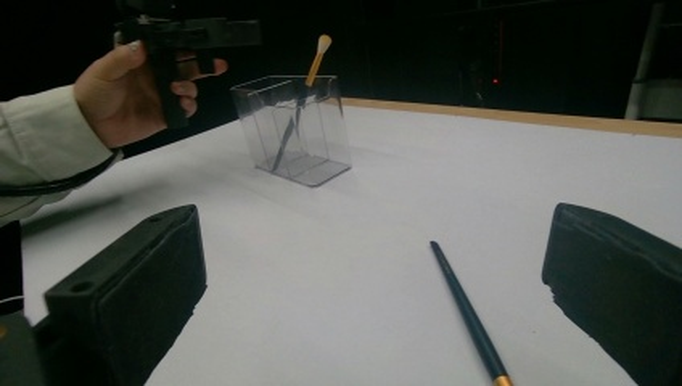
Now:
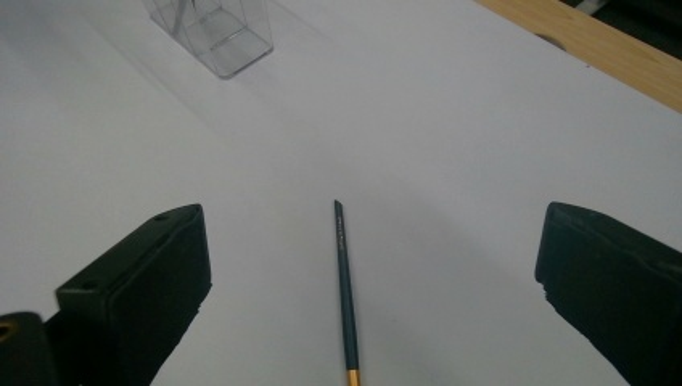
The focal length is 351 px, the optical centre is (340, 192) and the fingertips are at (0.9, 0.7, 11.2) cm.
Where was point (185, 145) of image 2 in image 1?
[284, 228]
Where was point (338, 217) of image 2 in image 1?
[437, 252]
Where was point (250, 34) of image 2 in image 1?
[331, 163]
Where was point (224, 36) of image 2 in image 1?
[310, 166]
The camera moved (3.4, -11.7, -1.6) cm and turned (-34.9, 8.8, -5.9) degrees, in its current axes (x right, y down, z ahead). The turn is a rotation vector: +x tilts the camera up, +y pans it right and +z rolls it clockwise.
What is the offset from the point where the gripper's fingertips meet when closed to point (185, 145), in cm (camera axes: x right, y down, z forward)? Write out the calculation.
Match in image 1: (284, 228)
Lens distortion: small
Corrected for the turn = (284, 228) rotated by (34.9, -8.8, 5.9) degrees = (221, -18)
Shift in y = -18 - 145 = -163 px
Pixels from centre = -18 - 192 = -210 px
Depth = (focal length × move down - pixels from centre × move ahead) / shift = (351 × (-11.7) - (-210) × (-1.6)) / (-163) = (-4106.7 - 336) / (-163) = -4442.7 / (-163) = 27.3 cm
Right of the camera = (x - centre x) × depth / focal length = (185 - 340) × 27.3 / 351 = -12.1 cm
Down from the camera = (y - centre y) × depth / focal length = (145 - 192) × 27.3 / 351 = -3.7 cm
Offset = (right, down, depth) - fingertips = (-12.1, -3.7, 27.3) - (0.9, 0.7, 11.2) = (-13.0, -4.4, 16.1) cm
Would closing now pinch that exact spot? no
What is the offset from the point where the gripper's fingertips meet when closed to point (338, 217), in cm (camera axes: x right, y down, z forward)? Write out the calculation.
Match in image 1: (437, 252)
Lens distortion: small
Corrected for the turn = (437, 252) rotated by (34.9, -8.8, 5.9) degrees = (390, 36)
Shift in y = 36 - 217 = -181 px
Pixels from centre = 36 - 192 = -156 px
Depth = (focal length × move down - pixels from centre × move ahead) / shift = (351 × (-11.7) - (-156) × (-1.6)) / (-181) = (-4106.7 - 249.6) / (-181) = -4356.3 / (-181) = 24.1 cm
Right of the camera = (x - centre x) × depth / focal length = (338 - 340) × 24.1 / 351 = -0.1 cm
Down from the camera = (y - centre y) × depth / focal length = (217 - 192) × 24.1 / 351 = 1.7 cm
Offset = (right, down, depth) - fingertips = (-0.1, 1.7, 24.1) - (0.9, 0.7, 11.2) = (-1.0, 1.0, 12.9) cm
Would closing now pinch that exact spot? no
